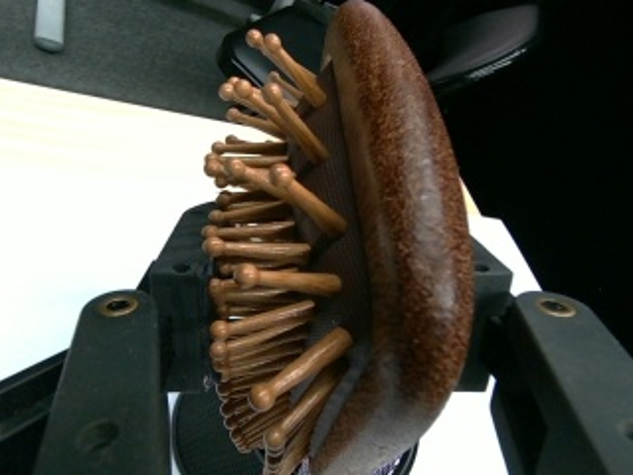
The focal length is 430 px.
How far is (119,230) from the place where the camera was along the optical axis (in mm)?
269

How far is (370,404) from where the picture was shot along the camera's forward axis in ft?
0.22

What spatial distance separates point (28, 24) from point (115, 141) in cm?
118.9

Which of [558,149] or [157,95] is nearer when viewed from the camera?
[558,149]

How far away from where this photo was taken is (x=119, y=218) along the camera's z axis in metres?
0.27

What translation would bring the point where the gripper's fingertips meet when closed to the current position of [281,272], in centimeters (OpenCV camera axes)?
(-0.8, 0.4, -3.5)

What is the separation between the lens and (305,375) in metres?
0.07

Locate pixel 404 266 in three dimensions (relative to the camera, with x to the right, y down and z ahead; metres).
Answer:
(0.012, 0.004, 0.062)

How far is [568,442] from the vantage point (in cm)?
5.7

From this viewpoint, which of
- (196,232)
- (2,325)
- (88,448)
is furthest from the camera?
(2,325)

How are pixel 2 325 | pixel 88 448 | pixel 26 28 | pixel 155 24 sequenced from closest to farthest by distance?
pixel 88 448 → pixel 2 325 → pixel 26 28 → pixel 155 24

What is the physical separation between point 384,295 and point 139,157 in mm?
316

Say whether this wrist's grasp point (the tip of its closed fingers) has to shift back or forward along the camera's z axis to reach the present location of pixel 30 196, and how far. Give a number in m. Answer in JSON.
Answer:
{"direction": "forward", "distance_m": 0.136}

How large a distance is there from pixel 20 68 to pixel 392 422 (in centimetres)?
137.3

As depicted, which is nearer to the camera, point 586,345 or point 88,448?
point 88,448

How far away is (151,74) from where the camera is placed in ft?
4.39

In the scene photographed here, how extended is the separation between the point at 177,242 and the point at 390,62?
0.06 meters

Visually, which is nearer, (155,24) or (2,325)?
(2,325)

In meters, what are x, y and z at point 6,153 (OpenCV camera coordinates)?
(-0.207, -0.056, 0.270)

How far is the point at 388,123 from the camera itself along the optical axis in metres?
0.07

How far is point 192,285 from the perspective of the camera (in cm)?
8.0

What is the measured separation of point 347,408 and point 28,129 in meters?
0.32

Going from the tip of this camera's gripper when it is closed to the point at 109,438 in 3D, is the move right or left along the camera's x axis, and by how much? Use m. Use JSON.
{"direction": "left", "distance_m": 0.027}

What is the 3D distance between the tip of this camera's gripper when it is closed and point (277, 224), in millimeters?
25

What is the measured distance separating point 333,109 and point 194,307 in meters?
0.05

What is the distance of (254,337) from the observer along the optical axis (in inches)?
3.13

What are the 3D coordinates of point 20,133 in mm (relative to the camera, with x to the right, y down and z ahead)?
(-207, -73, 284)
